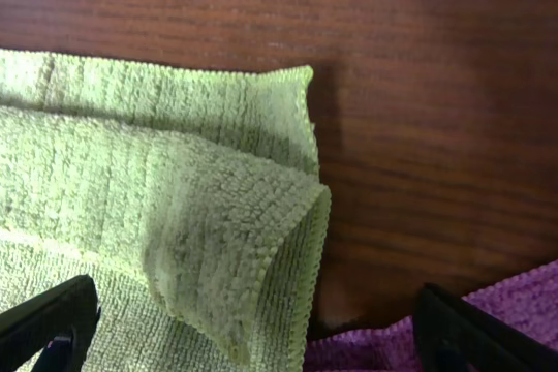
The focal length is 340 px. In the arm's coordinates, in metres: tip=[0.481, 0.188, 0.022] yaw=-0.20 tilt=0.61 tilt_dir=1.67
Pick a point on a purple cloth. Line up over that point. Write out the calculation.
Purple cloth: pixel (537, 301)
Going straight down, the gripper lands at: (252, 307)
Gap right in the picture ≈ 0.087 m
Gap up in the picture ≈ -0.001 m
Picture right, in the arm's axes = (cos(yaw), sin(yaw)) = (cos(-0.20), sin(-0.20)) = (0.980, -0.199)
Picture up, in the arm's axes = (-sin(yaw), cos(yaw)) = (0.199, 0.980)
Move = gap right · picture right + gap up · picture up = 0.087 · (0.980, -0.199) + (-0.001) · (0.199, 0.980) = (0.085, -0.018) m
Goal = tip + move = (0.481, 0.188) + (0.085, -0.018) = (0.566, 0.170) m
Distance to move = √(0.085² + (-0.018)²) = 0.087 m
Lined up already (within 0.02 m)? 0.087 ≥ 0.02, so no
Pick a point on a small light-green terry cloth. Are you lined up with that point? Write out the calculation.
Small light-green terry cloth: pixel (122, 171)
Going straight down, the gripper lands at: (252, 307)
Gap right in the picture ≈ -0.049 m
Gap up in the picture ≈ 0.042 m
Picture right, in the arm's axes = (cos(yaw), sin(yaw)) = (cos(-0.20), sin(-0.20)) = (0.980, -0.199)
Picture up, in the arm's axes = (-sin(yaw), cos(yaw)) = (0.199, 0.980)
Move = gap right · picture right + gap up · picture up = -0.049 · (0.980, -0.199) + 0.042 · (0.199, 0.980) = (-0.040, 0.051) m
Goal = tip + move = (0.481, 0.188) + (-0.040, 0.051) = (0.441, 0.239) m
Distance to move = √((-0.040)² + 0.051²) = 0.065 m
Lined up (within 0.02 m)? 0.065 ≥ 0.02, so no
